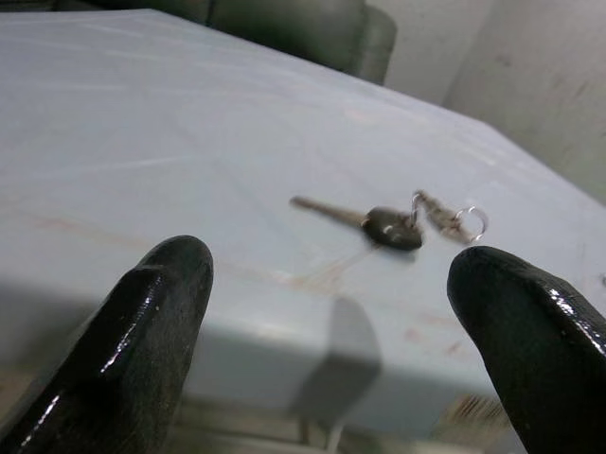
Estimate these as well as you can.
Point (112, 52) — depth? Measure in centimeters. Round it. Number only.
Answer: 40
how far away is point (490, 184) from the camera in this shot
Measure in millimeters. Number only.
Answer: 424
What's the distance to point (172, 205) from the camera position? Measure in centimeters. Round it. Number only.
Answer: 20
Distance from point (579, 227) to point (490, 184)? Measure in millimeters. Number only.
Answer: 98
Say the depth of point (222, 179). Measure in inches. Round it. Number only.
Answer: 9
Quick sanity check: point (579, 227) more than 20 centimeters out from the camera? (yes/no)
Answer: Yes
